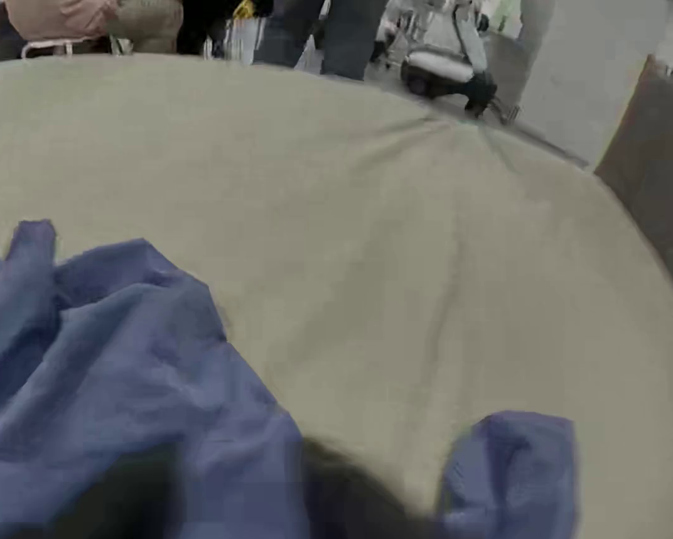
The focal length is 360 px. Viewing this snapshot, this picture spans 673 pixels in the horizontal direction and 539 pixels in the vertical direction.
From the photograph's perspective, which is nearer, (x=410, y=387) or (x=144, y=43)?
(x=410, y=387)

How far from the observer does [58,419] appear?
89mm

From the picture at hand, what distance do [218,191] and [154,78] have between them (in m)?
0.28

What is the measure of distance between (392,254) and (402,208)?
5.9cm

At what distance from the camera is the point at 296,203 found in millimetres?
280

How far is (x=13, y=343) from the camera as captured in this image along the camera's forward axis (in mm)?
94

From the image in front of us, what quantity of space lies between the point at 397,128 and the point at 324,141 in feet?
0.39

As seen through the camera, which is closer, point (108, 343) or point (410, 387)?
point (108, 343)

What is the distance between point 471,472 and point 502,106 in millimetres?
2848

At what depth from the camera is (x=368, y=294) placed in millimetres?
236

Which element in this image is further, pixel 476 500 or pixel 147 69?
pixel 147 69

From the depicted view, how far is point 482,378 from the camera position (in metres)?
0.22

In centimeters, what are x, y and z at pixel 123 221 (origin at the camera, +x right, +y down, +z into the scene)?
(-15.2, -3.7, 22.5)

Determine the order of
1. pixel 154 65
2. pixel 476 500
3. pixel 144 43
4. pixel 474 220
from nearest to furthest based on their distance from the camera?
pixel 476 500 → pixel 474 220 → pixel 154 65 → pixel 144 43

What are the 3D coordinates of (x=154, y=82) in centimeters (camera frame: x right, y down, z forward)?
(-22.8, -25.6, 39.1)

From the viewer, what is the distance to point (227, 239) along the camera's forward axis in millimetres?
238

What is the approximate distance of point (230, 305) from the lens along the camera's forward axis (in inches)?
8.02

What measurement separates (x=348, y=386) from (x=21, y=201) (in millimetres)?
294

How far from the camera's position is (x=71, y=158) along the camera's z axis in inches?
10.16

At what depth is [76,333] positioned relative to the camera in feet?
0.34

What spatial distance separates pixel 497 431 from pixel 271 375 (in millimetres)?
130

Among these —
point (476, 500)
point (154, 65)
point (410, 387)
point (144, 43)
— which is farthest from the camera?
point (144, 43)

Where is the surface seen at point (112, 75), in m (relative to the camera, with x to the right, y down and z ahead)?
(-0.304, -0.290, 0.395)
